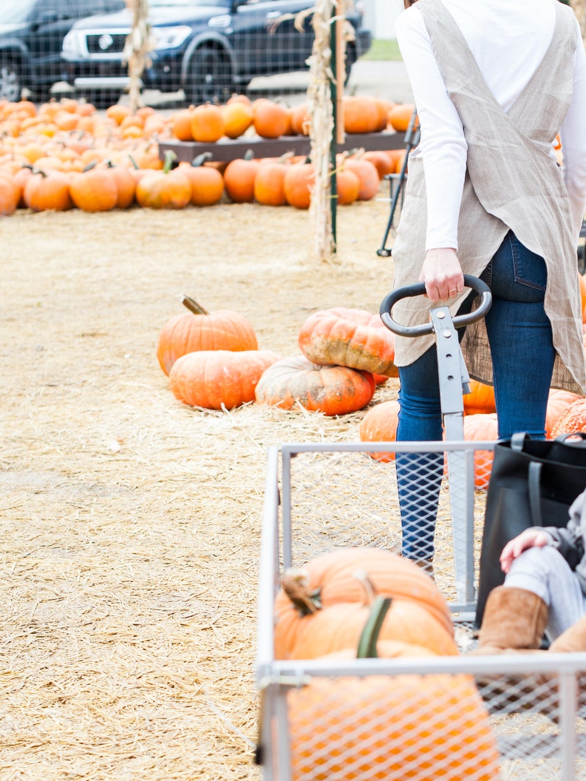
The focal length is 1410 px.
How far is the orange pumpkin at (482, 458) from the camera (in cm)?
485.2
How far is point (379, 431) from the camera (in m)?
5.320
